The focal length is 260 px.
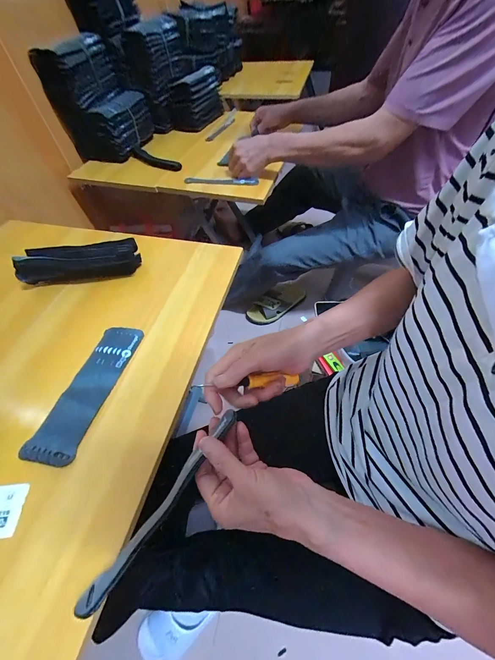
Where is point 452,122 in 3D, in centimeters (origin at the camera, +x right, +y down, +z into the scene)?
(40.1, -40.6, 51.0)

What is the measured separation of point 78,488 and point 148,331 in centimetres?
22.0

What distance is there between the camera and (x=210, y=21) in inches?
42.54

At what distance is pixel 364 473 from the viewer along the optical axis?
0.320m

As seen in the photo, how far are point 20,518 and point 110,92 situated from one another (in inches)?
40.35

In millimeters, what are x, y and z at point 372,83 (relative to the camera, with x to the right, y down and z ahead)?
(349, -689, 727)

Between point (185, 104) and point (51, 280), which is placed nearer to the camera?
point (51, 280)

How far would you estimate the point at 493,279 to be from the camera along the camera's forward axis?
0.155m

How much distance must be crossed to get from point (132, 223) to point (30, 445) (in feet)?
2.773

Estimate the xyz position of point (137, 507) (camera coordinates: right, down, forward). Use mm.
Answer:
(-118, 191, 279)

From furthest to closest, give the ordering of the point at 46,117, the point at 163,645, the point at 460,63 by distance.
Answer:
the point at 46,117
the point at 163,645
the point at 460,63

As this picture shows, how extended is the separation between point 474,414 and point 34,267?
0.622 m

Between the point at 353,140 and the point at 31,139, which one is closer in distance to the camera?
the point at 353,140

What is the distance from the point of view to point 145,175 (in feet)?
2.599

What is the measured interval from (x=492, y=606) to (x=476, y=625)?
0.71 inches

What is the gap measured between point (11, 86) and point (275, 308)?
2.942 feet

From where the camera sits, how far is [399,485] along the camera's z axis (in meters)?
0.283

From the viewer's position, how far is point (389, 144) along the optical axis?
544 mm

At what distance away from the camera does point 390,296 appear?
327 mm

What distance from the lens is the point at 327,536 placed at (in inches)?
7.99

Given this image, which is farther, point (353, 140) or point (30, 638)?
point (353, 140)

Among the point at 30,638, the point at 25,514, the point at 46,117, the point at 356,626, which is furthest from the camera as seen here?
the point at 46,117

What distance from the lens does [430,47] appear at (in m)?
0.452
